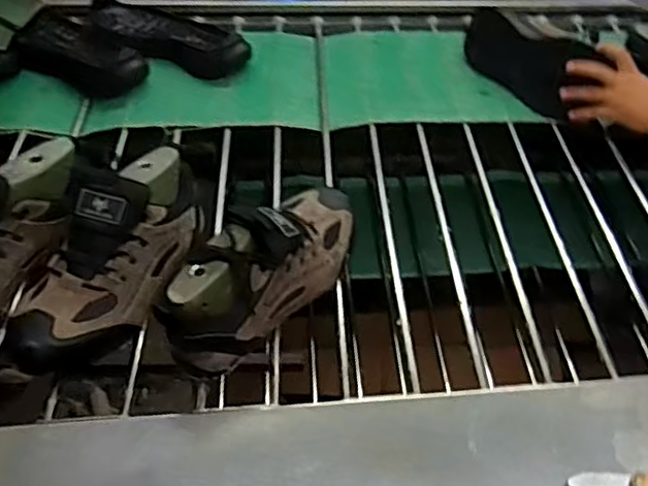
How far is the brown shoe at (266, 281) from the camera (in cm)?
67.3
